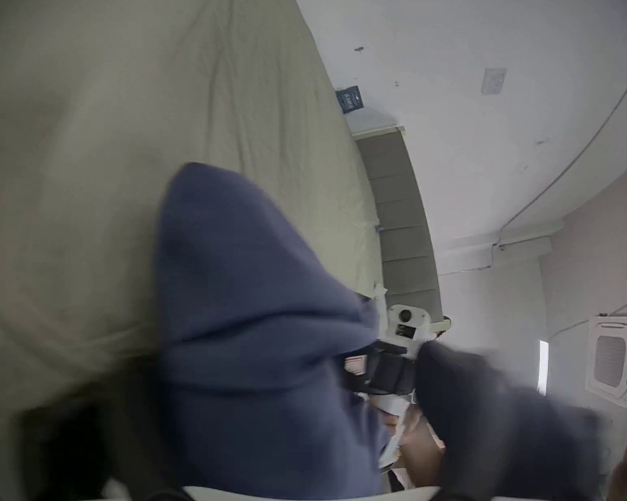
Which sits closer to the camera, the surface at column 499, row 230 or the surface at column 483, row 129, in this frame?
The closer one is the surface at column 483, row 129.
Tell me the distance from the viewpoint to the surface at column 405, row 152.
That's 1.19 m.
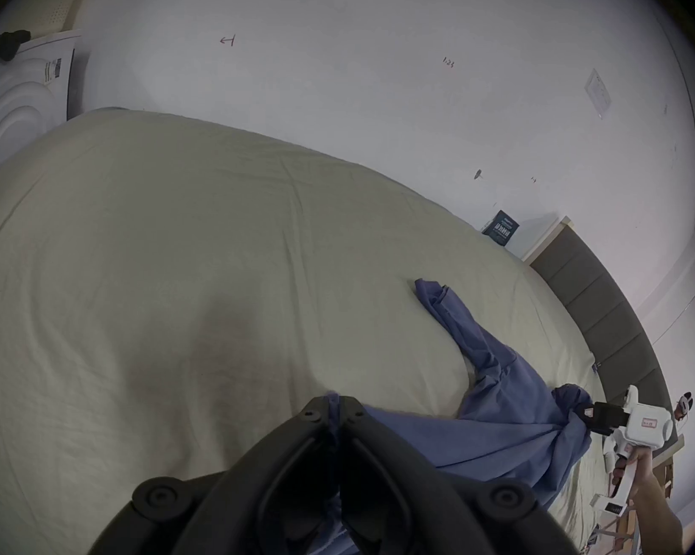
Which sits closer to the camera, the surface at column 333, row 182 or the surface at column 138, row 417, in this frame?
The closer one is the surface at column 138, row 417.
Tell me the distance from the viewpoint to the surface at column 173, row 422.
That's 0.11 m.
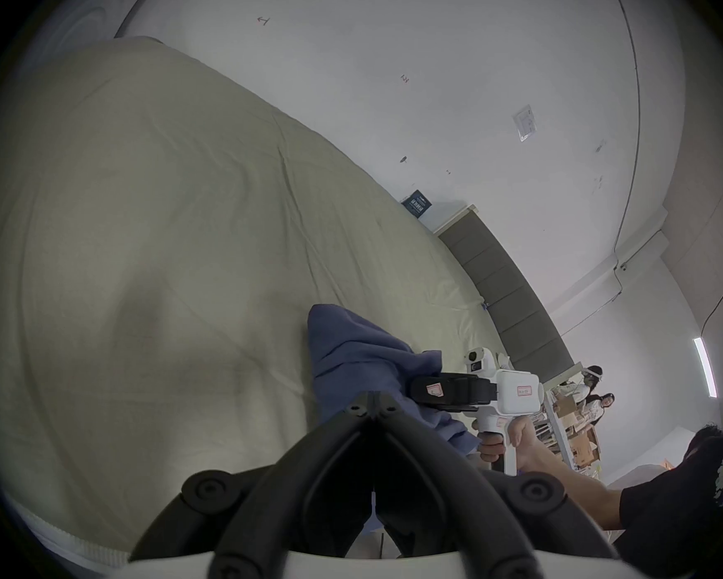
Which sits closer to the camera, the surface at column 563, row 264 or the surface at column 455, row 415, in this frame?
The closer one is the surface at column 455, row 415.
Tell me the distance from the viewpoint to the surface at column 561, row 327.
That's 3.95 m.
